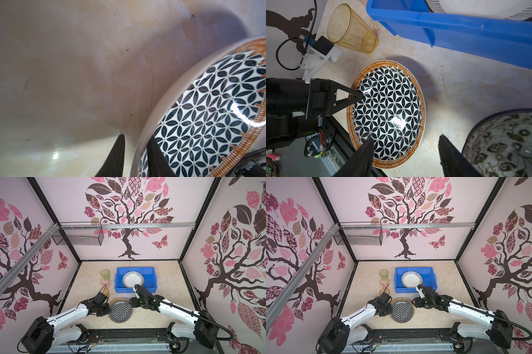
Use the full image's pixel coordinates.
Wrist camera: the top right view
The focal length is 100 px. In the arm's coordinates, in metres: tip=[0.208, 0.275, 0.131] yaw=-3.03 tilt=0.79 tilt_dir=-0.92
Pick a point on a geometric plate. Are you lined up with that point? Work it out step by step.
Geometric plate: at (387, 110)
Going straight down, the gripper lands at: (432, 121)
Gap right in the image ≈ -0.104 m
Gap up in the image ≈ 0.019 m
Image right, in the arm's axes = (cos(yaw), sin(yaw)) = (cos(-3.03), sin(-3.03)) = (-0.994, -0.111)
Image up, in the arm's axes = (-sin(yaw), cos(yaw)) = (0.111, -0.994)
Move = gap right · image right + gap up · image up = -0.104 · (-0.994, -0.111) + 0.019 · (0.111, -0.994) = (0.105, -0.007) m
Goal = tip + move = (0.208, 0.275) + (0.105, -0.007) = (0.313, 0.268) m
Length of the move = √(0.105² + (-0.007)²) = 0.105 m
Lined up (within 0.02 m)? 0.105 ≥ 0.02, so no
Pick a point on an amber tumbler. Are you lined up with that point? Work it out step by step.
Amber tumbler: at (349, 29)
Going straight down, the gripper lands at: (432, 121)
Gap right in the image ≈ -0.136 m
Gap up in the image ≈ 0.173 m
Image right, in the arm's axes = (cos(yaw), sin(yaw)) = (cos(-3.03), sin(-3.03)) = (-0.994, -0.111)
Image up, in the arm's axes = (-sin(yaw), cos(yaw)) = (0.111, -0.994)
Move = gap right · image right + gap up · image up = -0.136 · (-0.994, -0.111) + 0.173 · (0.111, -0.994) = (0.154, -0.157) m
Goal = tip + move = (0.208, 0.275) + (0.154, -0.157) = (0.362, 0.118) m
Length of the move = √(0.154² + (-0.157)²) = 0.220 m
Lined up (within 0.02 m)? 0.220 ≥ 0.02, so no
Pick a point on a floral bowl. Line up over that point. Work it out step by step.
Floral bowl: at (516, 146)
Going straight down, the gripper lands at: (432, 121)
Gap right in the image ≈ 0.101 m
Gap up in the image ≈ -0.011 m
Image right, in the arm's axes = (cos(yaw), sin(yaw)) = (cos(-3.03), sin(-3.03)) = (-0.994, -0.111)
Image up, in the arm's axes = (-sin(yaw), cos(yaw)) = (0.111, -0.994)
Move = gap right · image right + gap up · image up = 0.101 · (-0.994, -0.111) + (-0.011) · (0.111, -0.994) = (-0.102, 0.000) m
Goal = tip + move = (0.208, 0.275) + (-0.102, 0.000) = (0.106, 0.275) m
Length of the move = √((-0.102)² + 0.000²) = 0.102 m
Lined up already (within 0.02 m)? 0.102 ≥ 0.02, so no
